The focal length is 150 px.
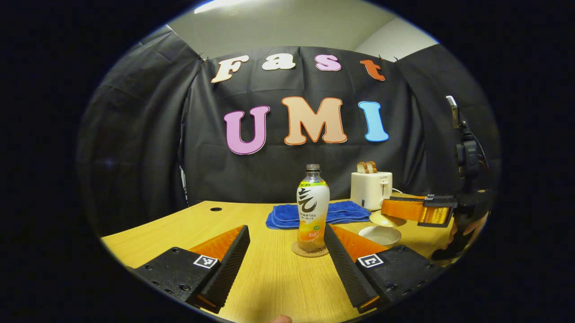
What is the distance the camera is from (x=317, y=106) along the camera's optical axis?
27.85 inches

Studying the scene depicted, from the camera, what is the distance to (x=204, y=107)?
65.6 cm

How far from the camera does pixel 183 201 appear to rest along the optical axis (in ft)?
1.96

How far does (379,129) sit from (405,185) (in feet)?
1.39

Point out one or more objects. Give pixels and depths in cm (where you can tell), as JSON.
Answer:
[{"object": "round coaster", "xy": [309, 250], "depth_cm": 22.1}, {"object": "teacup", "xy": [380, 235], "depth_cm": 22.6}, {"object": "water bottle", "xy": [312, 207]}]

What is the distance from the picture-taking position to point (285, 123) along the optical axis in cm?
69.5

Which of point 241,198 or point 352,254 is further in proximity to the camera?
point 241,198

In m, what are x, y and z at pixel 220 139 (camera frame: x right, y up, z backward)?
(-0.347, 0.149, -0.679)

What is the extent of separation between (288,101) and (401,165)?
0.77 m

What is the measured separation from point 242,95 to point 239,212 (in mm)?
686

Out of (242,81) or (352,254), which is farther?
(242,81)

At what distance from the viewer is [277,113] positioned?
27.43 inches

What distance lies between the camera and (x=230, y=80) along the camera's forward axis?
700mm

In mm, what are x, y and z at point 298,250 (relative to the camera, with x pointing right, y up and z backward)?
(21, -188, -232)

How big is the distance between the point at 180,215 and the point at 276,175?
47.2 cm

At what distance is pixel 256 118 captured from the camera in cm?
69.0

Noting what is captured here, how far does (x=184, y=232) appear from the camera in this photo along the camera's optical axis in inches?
10.32

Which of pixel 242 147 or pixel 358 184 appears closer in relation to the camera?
pixel 358 184
